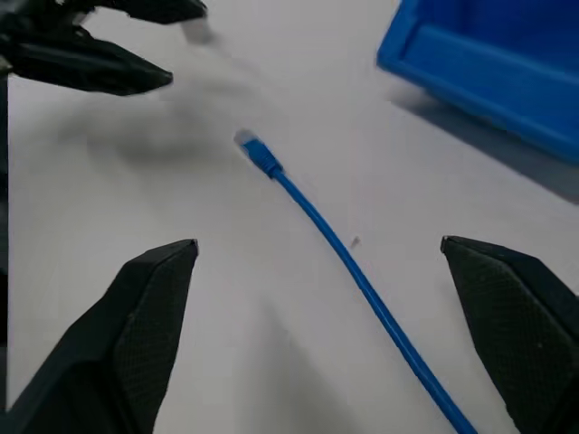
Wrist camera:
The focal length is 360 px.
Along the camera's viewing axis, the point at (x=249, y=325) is 15 centimetres out.
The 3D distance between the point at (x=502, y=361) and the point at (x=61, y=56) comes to 21 centimetres.
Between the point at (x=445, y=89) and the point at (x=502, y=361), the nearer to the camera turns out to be the point at (x=502, y=361).
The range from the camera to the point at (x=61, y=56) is 17 centimetres.
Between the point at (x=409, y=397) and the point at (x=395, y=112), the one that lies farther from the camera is the point at (x=395, y=112).
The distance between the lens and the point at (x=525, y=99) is 14 centimetres.
